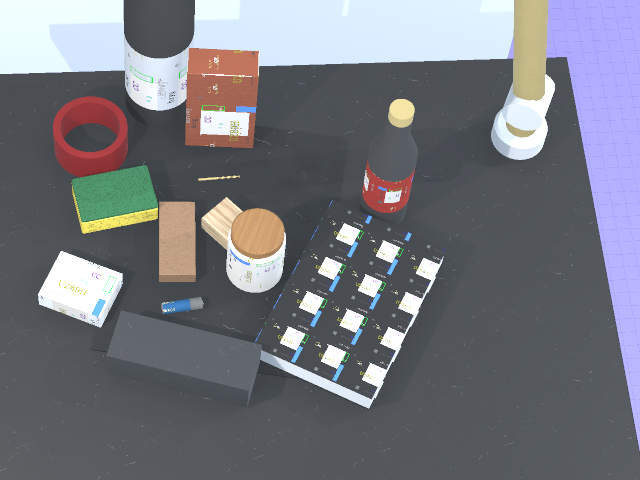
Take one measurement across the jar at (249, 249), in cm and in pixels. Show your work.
True size ≈ 7.0 cm
Endpoints: (227, 248), (284, 252)
Size in the image = sqrt((284 - 227)^2 + (252 - 248)^2) = 57 px
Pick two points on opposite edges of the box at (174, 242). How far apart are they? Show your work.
True size ≈ 4.4 cm
Endpoints: (159, 242), (194, 242)
Size in the image = 194 - 159 = 35 px
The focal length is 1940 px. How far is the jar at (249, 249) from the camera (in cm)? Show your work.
Depth = focal length * true size / size in the image = 1940 * 7.0 / 57 = 238.2 cm
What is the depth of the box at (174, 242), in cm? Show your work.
Depth = focal length * true size / size in the image = 1940 * 4.4 / 35 = 243.9 cm
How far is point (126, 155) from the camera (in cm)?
252.3
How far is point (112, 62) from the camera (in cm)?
301.2
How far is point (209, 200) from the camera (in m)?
2.496
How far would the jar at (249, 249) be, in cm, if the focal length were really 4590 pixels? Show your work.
Depth = focal length * true size / size in the image = 4590 * 7.0 / 57 = 563.7 cm
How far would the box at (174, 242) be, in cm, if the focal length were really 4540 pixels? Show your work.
Depth = focal length * true size / size in the image = 4540 * 4.4 / 35 = 570.7 cm
